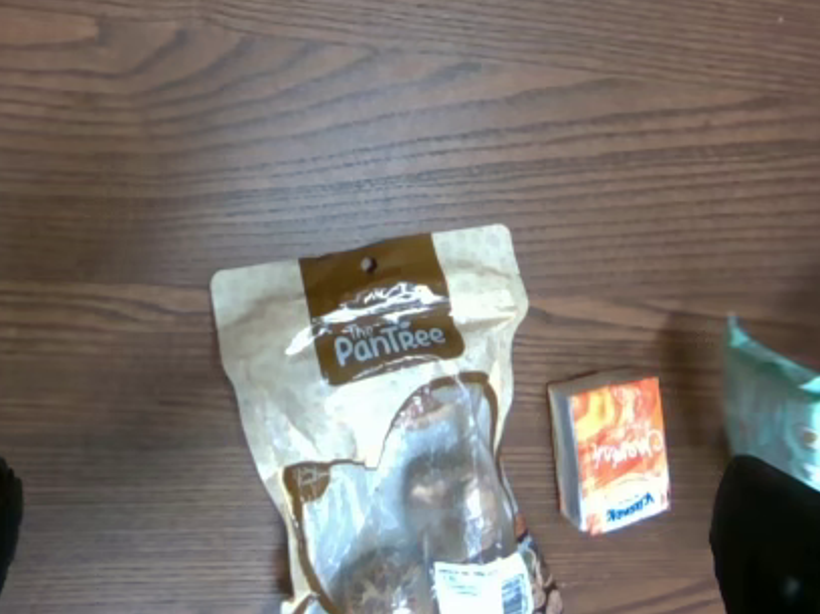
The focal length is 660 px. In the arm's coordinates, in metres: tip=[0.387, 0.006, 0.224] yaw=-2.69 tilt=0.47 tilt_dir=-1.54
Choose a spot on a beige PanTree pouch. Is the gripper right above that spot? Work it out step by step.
Beige PanTree pouch: at (363, 331)
Going straight down, the gripper lands at: (259, 318)
Error right in the image: about 0.047 m
Error up in the image: about -0.006 m
Image right, in the arm's axes = (cos(yaw), sin(yaw)) = (cos(-2.69), sin(-2.69)) = (-0.900, -0.436)
Image up, in the arm's axes = (-sin(yaw), cos(yaw)) = (0.436, -0.900)
Move = error right * image right + error up * image up = 0.047 * (-0.900, -0.436) + (-0.006) * (0.436, -0.900) = (-0.045, -0.015) m
Target = tip + move = (0.387, 0.006) + (-0.045, -0.015) = (0.342, -0.009) m
Distance to move = sqrt((-0.045)^2 + (-0.015)^2) = 0.047 m
Lined up (within 0.02 m)? 0.047 >= 0.02, so no
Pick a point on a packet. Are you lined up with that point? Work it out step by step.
Packet: at (798, 411)
Going straight down, the gripper lands at: (259, 318)
Error right in the image: about 0.236 m
Error up in the image: about -0.038 m
Image right, in the arm's axes = (cos(yaw), sin(yaw)) = (cos(-2.69), sin(-2.69)) = (-0.900, -0.436)
Image up, in the arm's axes = (-sin(yaw), cos(yaw)) = (0.436, -0.900)
Move = error right * image right + error up * image up = 0.236 * (-0.900, -0.436) + (-0.038) * (0.436, -0.900) = (-0.229, -0.069) m
Target = tip + move = (0.387, 0.006) + (-0.229, -0.069) = (0.158, -0.063) m
Distance to move = sqrt((-0.229)^2 + (-0.069)^2) = 0.239 m
Lined up (within 0.02 m)? 0.239 >= 0.02, so no
